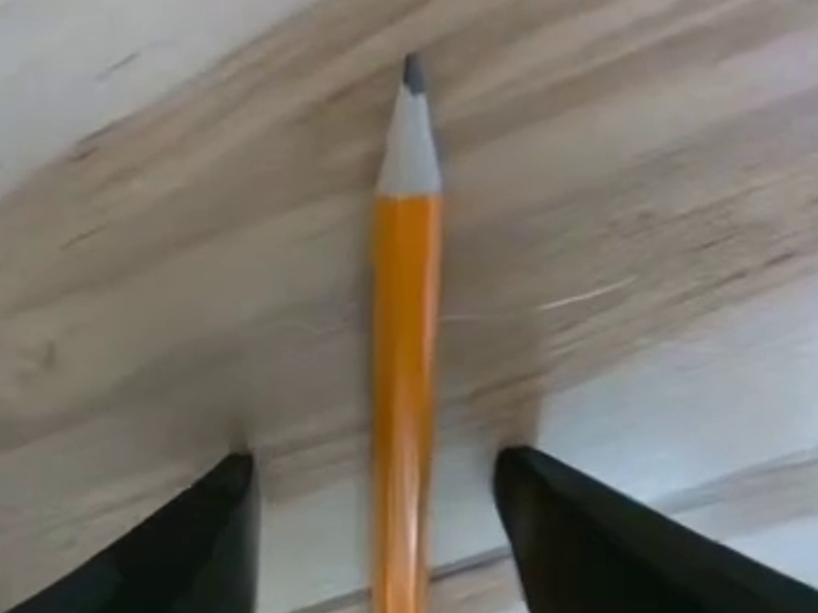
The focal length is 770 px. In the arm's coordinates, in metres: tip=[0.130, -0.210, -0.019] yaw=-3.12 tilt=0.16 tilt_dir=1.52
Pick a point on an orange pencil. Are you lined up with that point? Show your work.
Orange pencil: at (399, 420)
Going straight down, the gripper lands at: (382, 487)
Error right in the picture ≈ 0.001 m
Error up in the picture ≈ 0.012 m
Picture right, in the arm's axes = (cos(yaw), sin(yaw)) = (cos(-3.12), sin(-3.12)) = (-1.000, -0.022)
Picture up, in the arm's axes = (-sin(yaw), cos(yaw)) = (0.022, -1.000)
Move = error right × picture right + error up × picture up = 0.001 × (-1.000, -0.022) + 0.012 × (0.022, -1.000) = (-0.001, -0.012) m
Target = tip + move = (0.130, -0.210) + (-0.001, -0.012) = (0.129, -0.222) m
Distance to move = √((-0.001)² + (-0.012)²) = 0.012 m
Lined up (within 0.02 m)? 0.012 < 0.02, so yes
